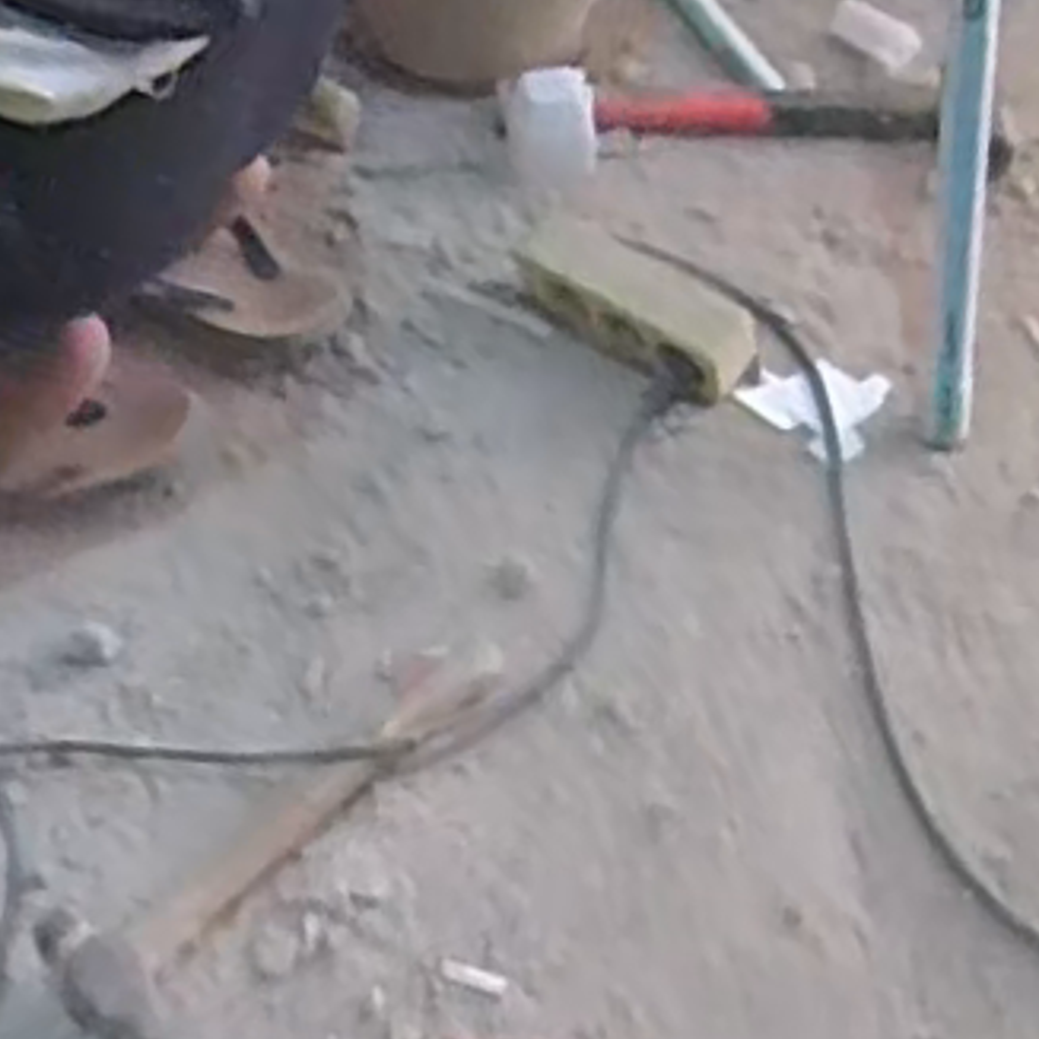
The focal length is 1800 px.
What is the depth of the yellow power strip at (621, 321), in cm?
112.5
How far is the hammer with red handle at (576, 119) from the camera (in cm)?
124.6
